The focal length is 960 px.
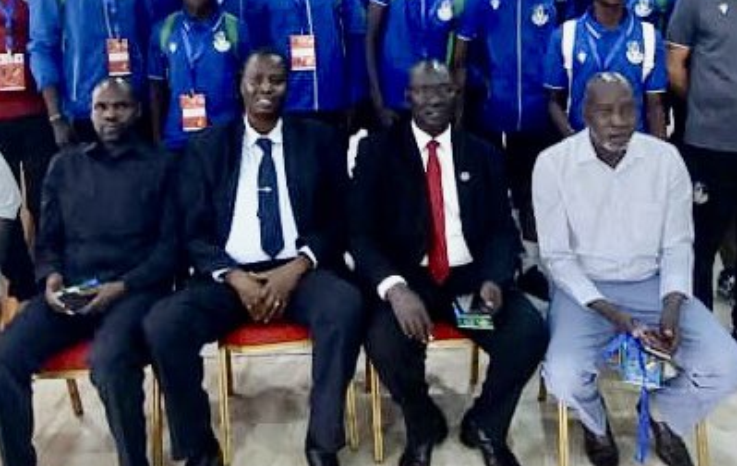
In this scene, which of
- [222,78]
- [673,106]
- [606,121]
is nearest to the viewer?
[606,121]

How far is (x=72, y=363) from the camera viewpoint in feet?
8.79

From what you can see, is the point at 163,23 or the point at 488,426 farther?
the point at 163,23

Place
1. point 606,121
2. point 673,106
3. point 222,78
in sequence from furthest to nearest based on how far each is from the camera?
point 673,106 → point 222,78 → point 606,121

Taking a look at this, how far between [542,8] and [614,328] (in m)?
1.35

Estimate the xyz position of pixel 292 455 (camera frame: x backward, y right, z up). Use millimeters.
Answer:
(-3064, -242, -703)

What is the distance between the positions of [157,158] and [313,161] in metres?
0.48

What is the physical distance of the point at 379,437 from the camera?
2997 mm

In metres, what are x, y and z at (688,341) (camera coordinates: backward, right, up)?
(-2.83, 0.91, -0.31)

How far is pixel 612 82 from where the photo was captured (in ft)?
9.24

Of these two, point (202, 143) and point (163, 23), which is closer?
point (202, 143)

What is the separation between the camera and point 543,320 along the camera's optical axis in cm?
292

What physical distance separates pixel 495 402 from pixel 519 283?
2.23 feet

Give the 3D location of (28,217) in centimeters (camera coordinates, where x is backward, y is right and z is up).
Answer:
(-354, -128, 6)

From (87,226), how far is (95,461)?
0.76 m

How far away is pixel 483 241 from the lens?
3.03 metres

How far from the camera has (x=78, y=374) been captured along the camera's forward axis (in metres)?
2.70

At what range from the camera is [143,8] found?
12.2 ft

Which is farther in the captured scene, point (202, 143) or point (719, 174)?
point (719, 174)

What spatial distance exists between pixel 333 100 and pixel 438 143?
90 centimetres

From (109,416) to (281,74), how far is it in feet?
3.72

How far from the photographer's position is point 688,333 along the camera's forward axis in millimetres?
2842

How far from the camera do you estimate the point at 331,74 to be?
375 centimetres
